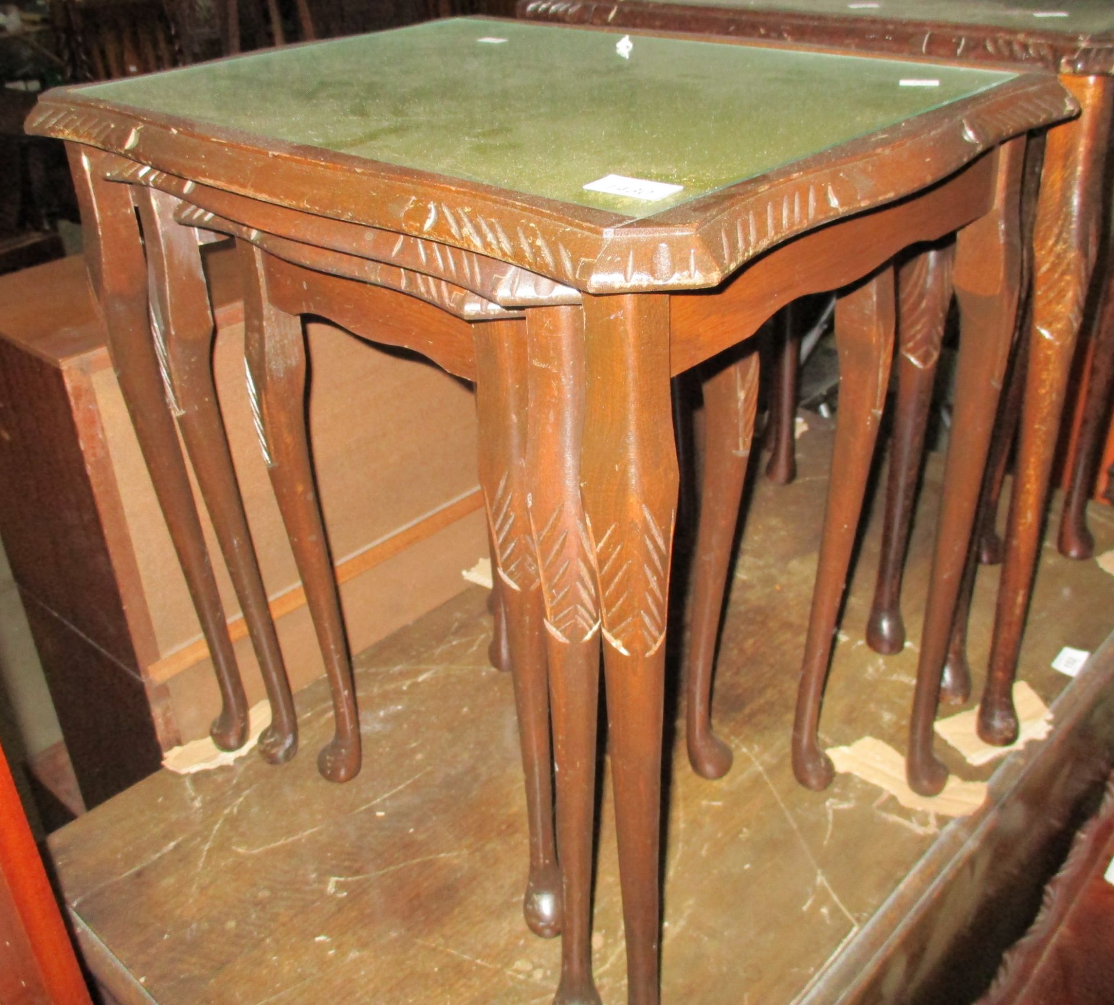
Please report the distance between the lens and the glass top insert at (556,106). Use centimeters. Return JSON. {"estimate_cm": 90.2}
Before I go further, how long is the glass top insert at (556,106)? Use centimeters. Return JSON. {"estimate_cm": 49.6}
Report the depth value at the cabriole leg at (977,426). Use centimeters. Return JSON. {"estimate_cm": 102.3}
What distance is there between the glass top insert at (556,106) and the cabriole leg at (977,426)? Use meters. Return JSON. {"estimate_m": 0.327}
